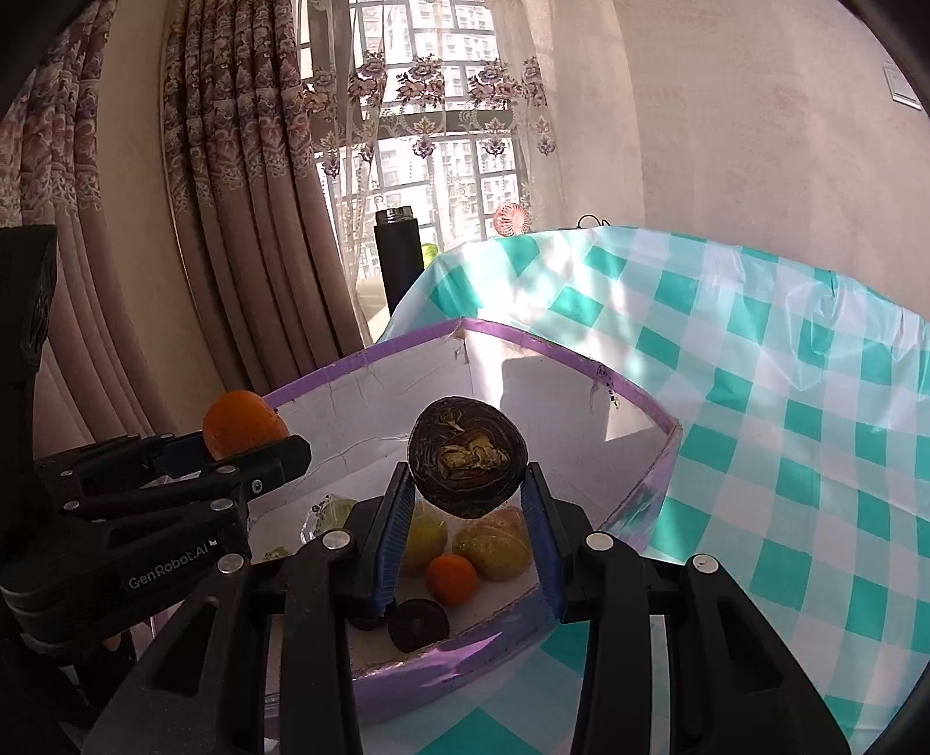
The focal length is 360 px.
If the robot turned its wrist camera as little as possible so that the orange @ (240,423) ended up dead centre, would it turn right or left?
Left
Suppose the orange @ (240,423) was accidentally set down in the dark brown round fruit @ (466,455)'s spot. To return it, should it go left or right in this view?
Left
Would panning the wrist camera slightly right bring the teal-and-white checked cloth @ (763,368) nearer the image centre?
Yes
